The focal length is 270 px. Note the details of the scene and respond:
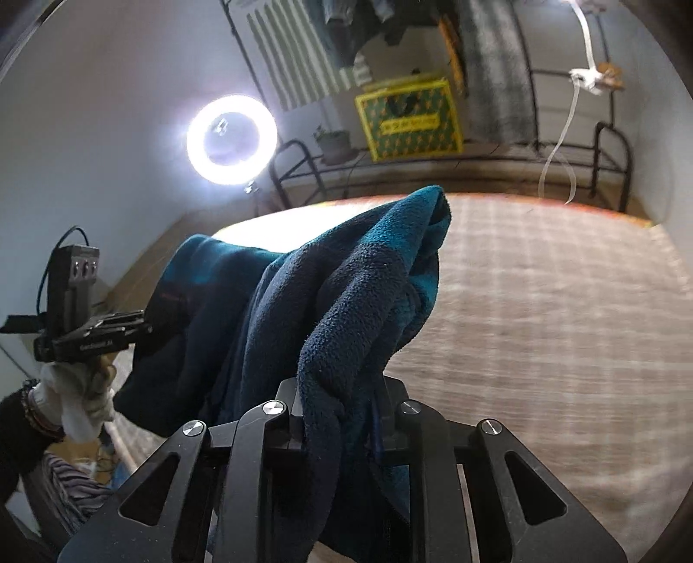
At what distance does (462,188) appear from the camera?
3.439 feet

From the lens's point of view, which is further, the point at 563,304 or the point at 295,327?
the point at 563,304

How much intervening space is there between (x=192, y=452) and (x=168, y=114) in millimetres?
2494

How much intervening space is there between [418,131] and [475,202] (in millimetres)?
525

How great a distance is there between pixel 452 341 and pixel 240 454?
23.6 cm

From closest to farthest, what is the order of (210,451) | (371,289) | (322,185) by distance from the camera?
(210,451) → (371,289) → (322,185)

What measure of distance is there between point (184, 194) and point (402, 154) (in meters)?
2.14

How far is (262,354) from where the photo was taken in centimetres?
11.4

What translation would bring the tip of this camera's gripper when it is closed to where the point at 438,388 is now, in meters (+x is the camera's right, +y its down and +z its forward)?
(0.086, 0.058, 0.089)

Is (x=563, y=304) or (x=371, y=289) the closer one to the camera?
(x=371, y=289)

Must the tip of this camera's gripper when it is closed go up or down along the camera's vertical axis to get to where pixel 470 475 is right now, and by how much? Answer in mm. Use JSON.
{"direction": "down", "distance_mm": 22}

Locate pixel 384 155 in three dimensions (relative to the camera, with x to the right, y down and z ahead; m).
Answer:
(0.151, -0.485, 0.894)

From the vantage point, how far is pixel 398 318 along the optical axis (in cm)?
10.5

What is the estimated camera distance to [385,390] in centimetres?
8.9

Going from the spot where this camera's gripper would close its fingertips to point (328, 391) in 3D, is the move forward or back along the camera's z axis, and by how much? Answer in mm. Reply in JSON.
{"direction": "back", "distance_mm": 49}

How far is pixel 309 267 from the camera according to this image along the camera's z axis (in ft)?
0.38

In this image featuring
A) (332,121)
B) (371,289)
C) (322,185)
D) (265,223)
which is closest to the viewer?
(371,289)

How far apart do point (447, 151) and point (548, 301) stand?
0.75m

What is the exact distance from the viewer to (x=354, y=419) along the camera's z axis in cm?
8.2

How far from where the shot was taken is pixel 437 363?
237mm

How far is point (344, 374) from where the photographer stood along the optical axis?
3.21 inches

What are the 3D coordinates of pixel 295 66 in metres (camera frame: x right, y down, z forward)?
(-0.191, -0.862, 0.759)

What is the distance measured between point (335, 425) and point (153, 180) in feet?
8.69

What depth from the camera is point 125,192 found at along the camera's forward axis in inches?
64.41

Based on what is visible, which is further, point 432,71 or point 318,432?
point 432,71

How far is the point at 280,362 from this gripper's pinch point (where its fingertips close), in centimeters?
3.4

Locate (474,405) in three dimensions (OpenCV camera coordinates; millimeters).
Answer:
(114, 104, 193)
